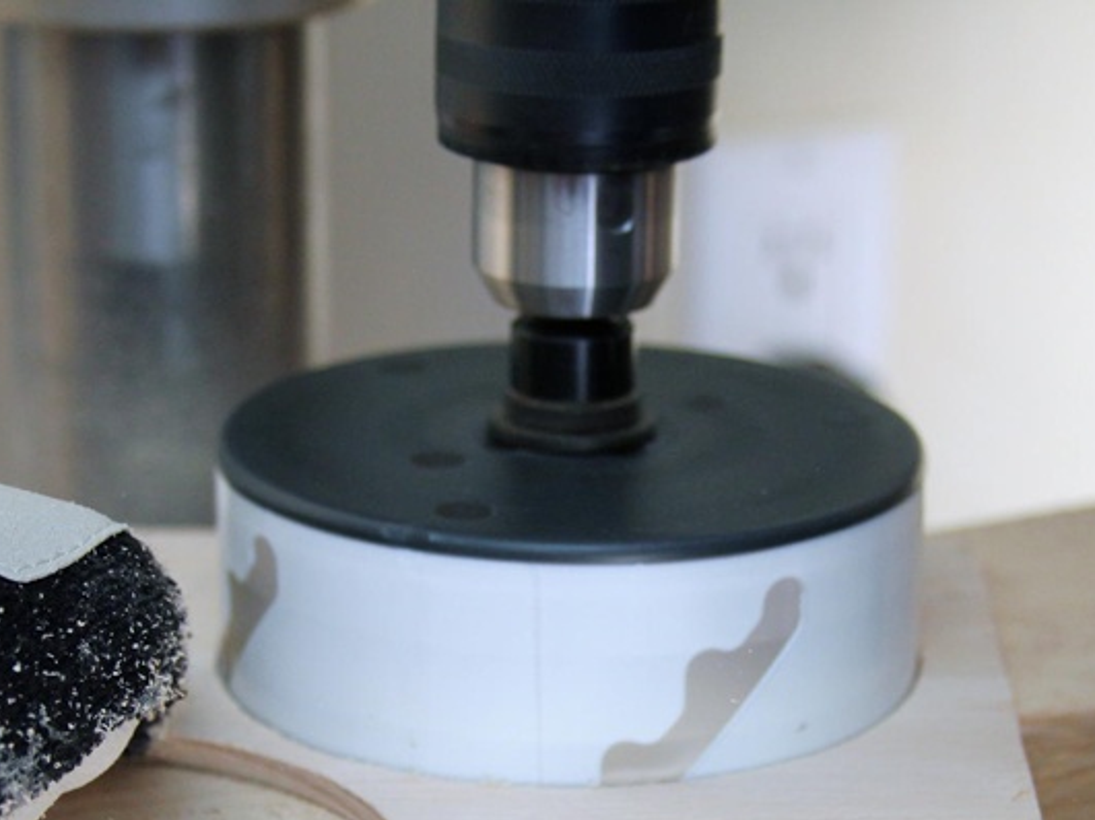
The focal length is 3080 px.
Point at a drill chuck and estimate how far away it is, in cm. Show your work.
Pixel: (574, 240)
Endpoints: (477, 235), (671, 244)
Size in pixels = √((671 - 477)² + (244 - 235)²) = 194 px
Physical size ≈ 3.8 cm
Depth = focal length × physical size / size in pixels = 3080 × 3.8 / 194 = 60.3 cm
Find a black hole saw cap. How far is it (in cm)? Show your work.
Pixel: (549, 501)
Endpoints: (221, 452), (920, 464)
Size in pixels = √((920 - 221)² + (464 - 452)²) = 699 px
Physical size ≈ 14.3 cm
Depth = focal length × physical size / size in pixels = 3080 × 14.3 / 699 = 63.0 cm
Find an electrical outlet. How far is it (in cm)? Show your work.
Pixel: (792, 250)
Endpoints: (788, 137), (799, 363)
Size in pixels = √((799 - 788)² + (363 - 137)²) = 226 px
Physical size ≈ 7.9 cm
Depth = focal length × physical size / size in pixels = 3080 × 7.9 / 226 = 107.7 cm
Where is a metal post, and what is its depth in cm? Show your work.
Pixel: (153, 252)
Endpoints: (124, 516), (174, 33)
Size in pixels = √((174 - 124)² + (516 - 33)²) = 486 px
Physical size ≈ 12.7 cm
Depth = focal length × physical size / size in pixels = 3080 × 12.7 / 486 = 80.5 cm
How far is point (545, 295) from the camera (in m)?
0.613
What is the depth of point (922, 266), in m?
1.103
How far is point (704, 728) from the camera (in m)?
0.601
